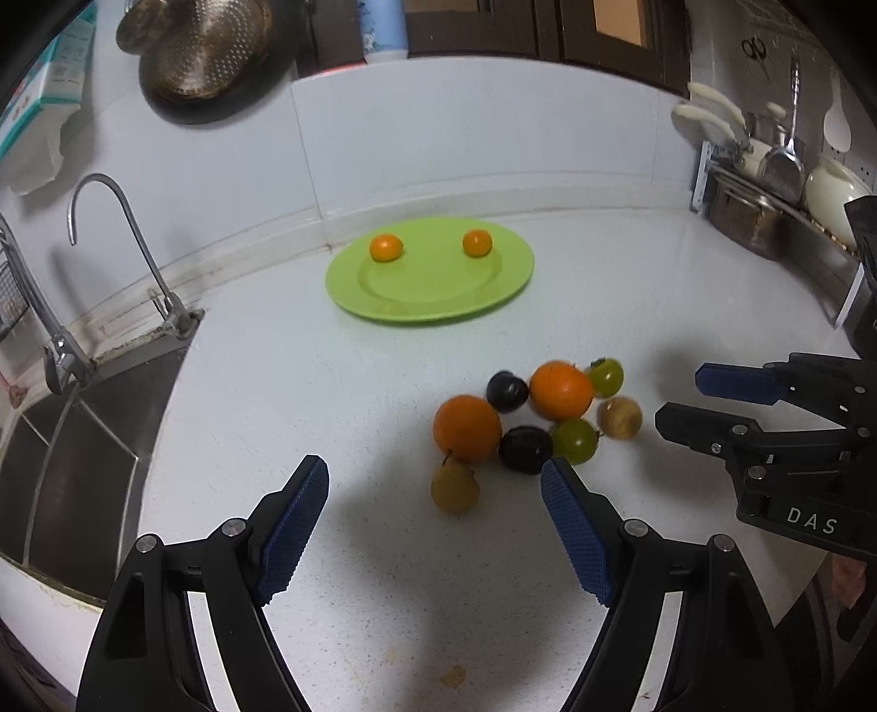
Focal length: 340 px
Q: Is the brown-yellow round fruit located at (455, 491) wider than a width of 10 millimeters? (yes/no)
A: yes
Q: If the robot picked up the brown-yellow round fruit located at (455, 491), which way would it have to carry it in the image to reach the green plate located at (433, 282), down or up?
A: up
Q: Is the green plate located at (433, 282) farther from the camera or closer to it than the brown-yellow round fruit located at (455, 491)?
A: farther
